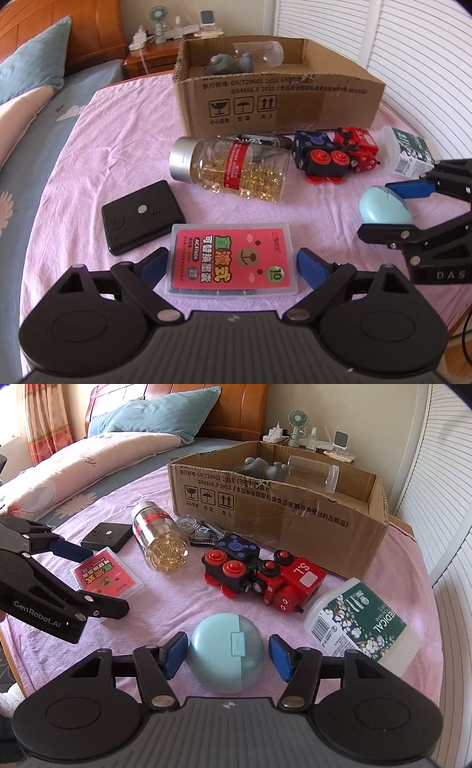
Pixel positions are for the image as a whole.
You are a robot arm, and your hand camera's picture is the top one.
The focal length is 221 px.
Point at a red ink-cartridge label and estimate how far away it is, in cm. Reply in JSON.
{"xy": [232, 260], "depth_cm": 14.4}
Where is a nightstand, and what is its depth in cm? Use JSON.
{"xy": [147, 59], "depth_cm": 70.7}
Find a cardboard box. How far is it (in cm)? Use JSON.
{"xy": [283, 98], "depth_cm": 20.3}
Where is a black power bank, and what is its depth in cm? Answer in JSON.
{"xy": [141, 217], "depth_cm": 16.6}
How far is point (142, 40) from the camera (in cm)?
76.1
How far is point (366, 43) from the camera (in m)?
0.456
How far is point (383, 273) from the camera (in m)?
0.076
